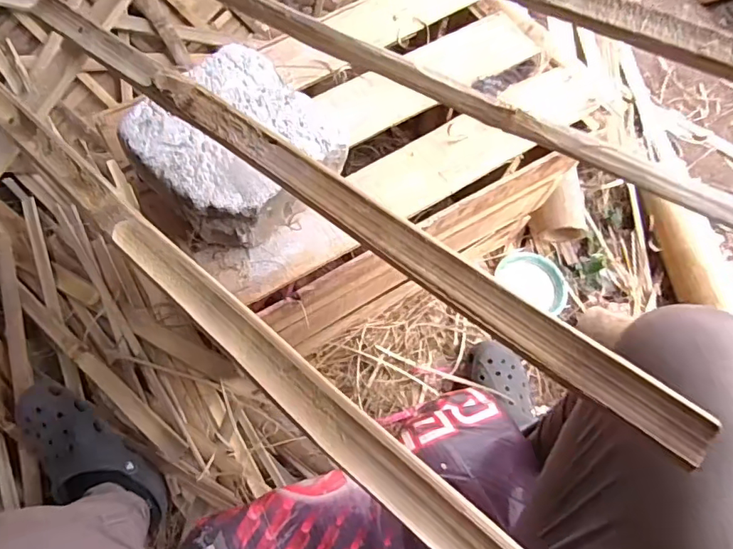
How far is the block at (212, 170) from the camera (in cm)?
59.5
